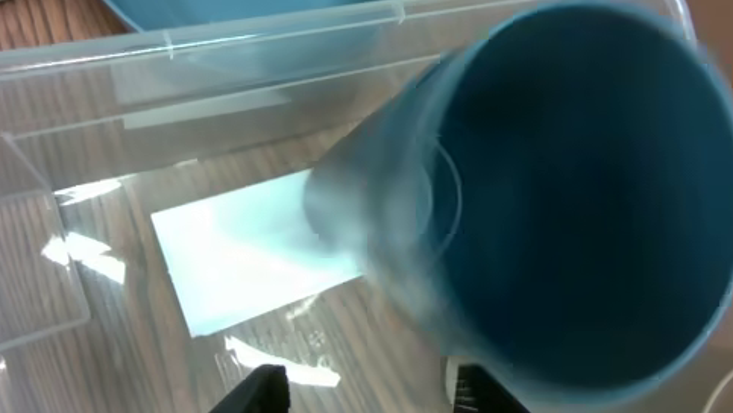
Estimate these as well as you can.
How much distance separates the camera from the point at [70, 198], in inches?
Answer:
About 9.9 inches.
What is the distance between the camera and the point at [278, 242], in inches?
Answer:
About 11.2 inches.
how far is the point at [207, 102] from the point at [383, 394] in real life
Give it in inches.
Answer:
About 8.0 inches.
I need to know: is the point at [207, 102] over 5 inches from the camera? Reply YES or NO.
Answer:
YES.
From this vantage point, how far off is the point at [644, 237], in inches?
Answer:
About 5.8 inches.
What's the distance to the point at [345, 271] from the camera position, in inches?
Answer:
About 11.7 inches.
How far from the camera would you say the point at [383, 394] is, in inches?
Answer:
About 11.9 inches.
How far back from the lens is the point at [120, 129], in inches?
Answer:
About 7.7 inches.
